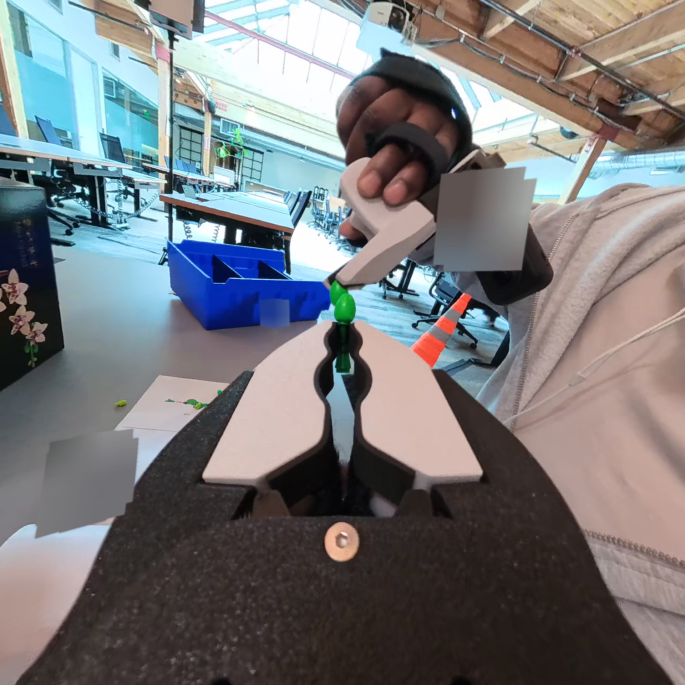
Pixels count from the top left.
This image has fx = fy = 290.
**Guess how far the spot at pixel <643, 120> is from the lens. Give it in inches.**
160.8 inches

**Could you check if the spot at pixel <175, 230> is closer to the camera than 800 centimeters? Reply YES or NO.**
YES

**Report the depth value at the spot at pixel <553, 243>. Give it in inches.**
11.7 inches

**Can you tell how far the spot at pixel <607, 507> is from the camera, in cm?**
19.9 centimeters

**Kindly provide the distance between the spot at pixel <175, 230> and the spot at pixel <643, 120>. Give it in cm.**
691.6 centimeters

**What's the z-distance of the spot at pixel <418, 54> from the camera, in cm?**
345.1 centimeters

